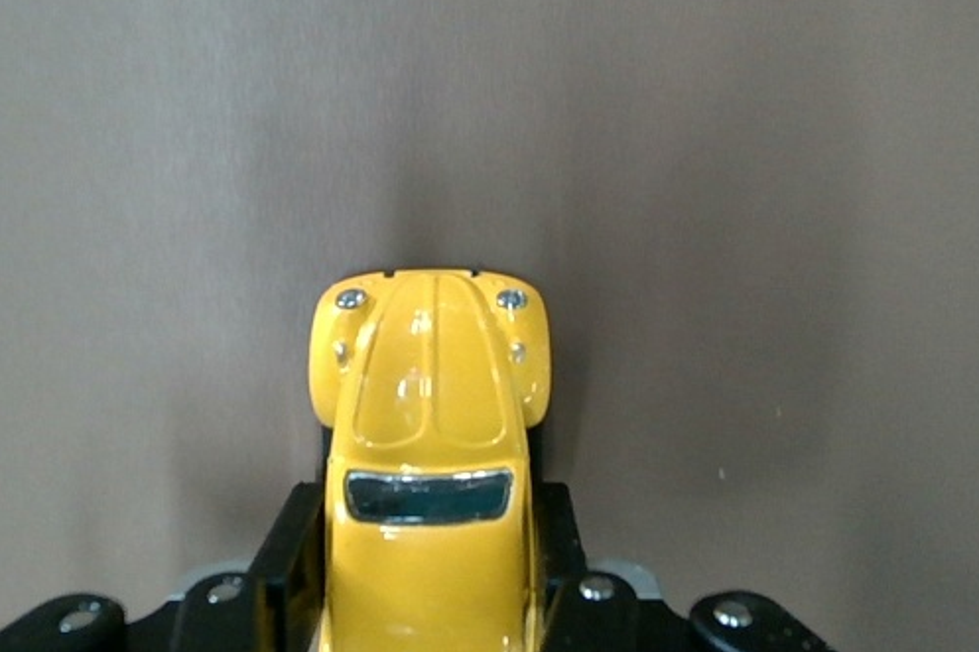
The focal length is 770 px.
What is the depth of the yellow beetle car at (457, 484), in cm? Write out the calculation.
Actual span ≈ 3.5 cm
Edges: (326, 484), (530, 484)
Span in the image = 530 − 326 = 204 px
Distance from the camera = focal length × actual span / span in the image = 770 × 3.5 / 204 = 13.2 cm
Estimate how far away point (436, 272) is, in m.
0.142
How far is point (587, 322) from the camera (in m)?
0.164
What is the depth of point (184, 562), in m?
0.161
